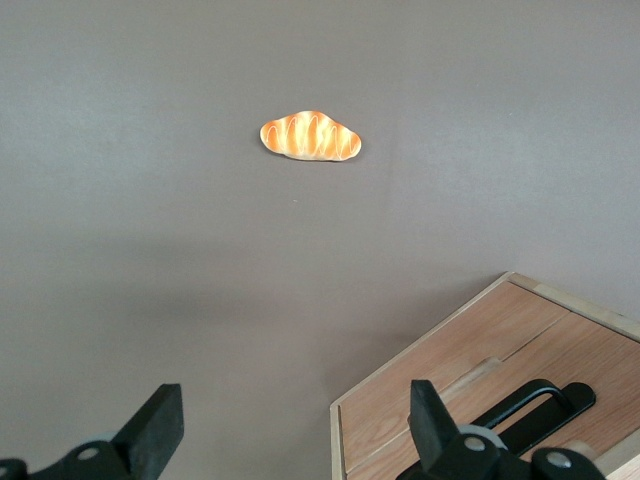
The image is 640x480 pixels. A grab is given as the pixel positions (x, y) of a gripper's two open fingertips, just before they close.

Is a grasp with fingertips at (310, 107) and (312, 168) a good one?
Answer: Yes

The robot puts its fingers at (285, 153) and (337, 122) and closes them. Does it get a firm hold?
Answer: No

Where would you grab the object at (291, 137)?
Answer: [[311, 168], [312, 106]]

